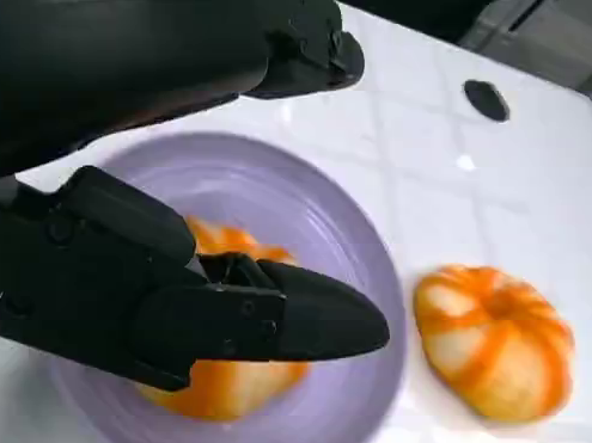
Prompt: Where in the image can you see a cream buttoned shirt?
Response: Not found

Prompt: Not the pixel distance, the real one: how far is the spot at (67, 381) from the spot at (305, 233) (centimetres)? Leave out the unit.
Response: 16.1

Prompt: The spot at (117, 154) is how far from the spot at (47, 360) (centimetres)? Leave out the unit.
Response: 10.9

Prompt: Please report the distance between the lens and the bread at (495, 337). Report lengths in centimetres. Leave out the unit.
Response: 28.1

